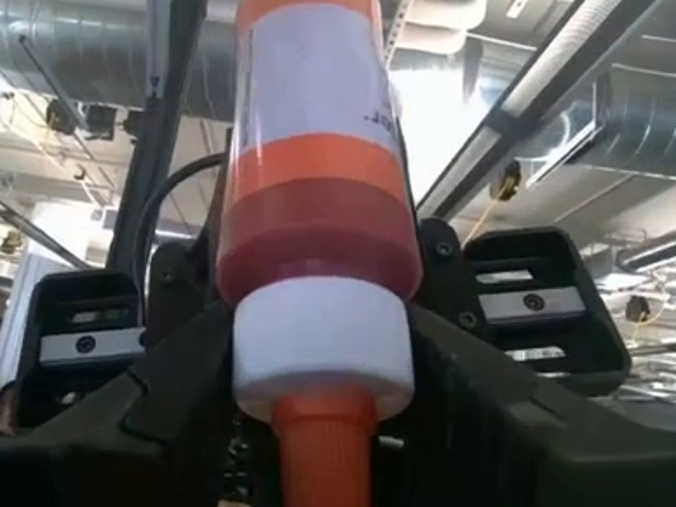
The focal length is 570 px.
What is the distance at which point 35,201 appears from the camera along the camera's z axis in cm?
466.6

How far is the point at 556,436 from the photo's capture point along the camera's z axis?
0.07 meters

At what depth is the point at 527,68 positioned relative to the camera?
2315mm

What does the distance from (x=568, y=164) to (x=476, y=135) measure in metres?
0.47

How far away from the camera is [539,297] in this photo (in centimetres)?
19.4

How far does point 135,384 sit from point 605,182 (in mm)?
4032

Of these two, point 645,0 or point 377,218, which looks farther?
point 645,0

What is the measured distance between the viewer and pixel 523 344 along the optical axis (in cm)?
19.0

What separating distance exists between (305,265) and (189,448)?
33 millimetres

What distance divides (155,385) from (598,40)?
2.20m

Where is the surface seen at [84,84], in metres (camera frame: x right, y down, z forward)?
(-1.226, -0.819, 2.576)

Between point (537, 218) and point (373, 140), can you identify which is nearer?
point (373, 140)

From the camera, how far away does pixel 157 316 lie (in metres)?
0.17

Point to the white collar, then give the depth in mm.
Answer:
(319, 344), 84 mm

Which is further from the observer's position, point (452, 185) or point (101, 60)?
point (452, 185)

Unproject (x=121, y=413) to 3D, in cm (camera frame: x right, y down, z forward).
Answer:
(-2.6, 1.9, 6.5)

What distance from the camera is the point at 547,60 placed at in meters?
2.17

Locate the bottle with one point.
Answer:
(314, 196)

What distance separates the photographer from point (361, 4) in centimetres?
13.6
